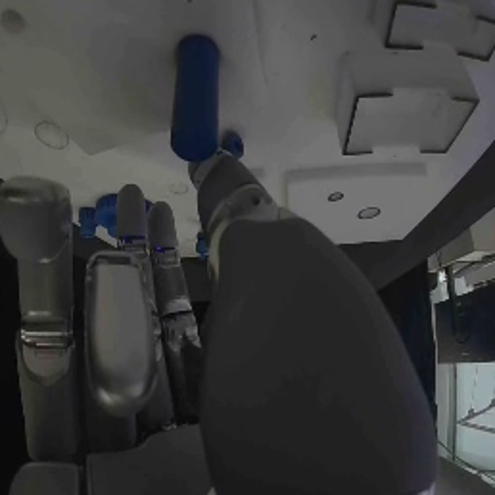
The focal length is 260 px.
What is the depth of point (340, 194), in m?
0.191
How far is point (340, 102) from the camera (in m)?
0.113
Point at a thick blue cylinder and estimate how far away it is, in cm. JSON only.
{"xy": [194, 129], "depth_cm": 7.5}
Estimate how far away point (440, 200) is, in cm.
19.4
